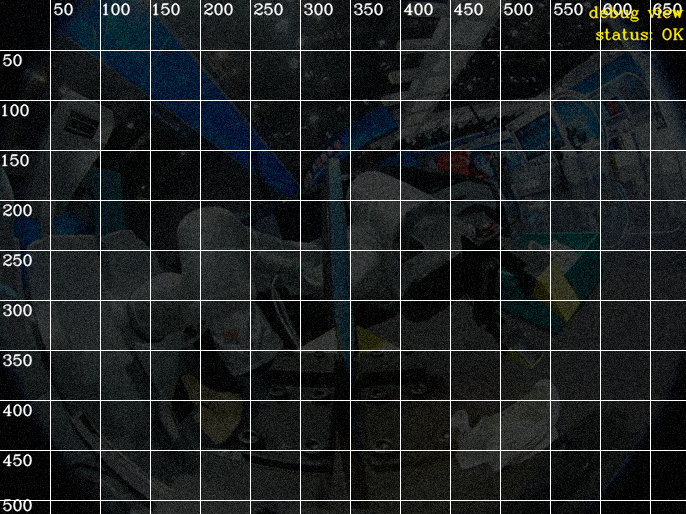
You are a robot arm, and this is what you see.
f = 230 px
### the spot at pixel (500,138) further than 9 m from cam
No.

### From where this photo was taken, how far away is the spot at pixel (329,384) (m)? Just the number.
0.07

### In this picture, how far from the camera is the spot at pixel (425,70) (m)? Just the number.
4.48

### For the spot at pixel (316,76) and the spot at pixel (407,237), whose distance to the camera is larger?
spot at pixel (316,76)

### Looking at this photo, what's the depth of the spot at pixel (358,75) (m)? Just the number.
4.70

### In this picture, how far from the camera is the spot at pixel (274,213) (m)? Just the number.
2.74

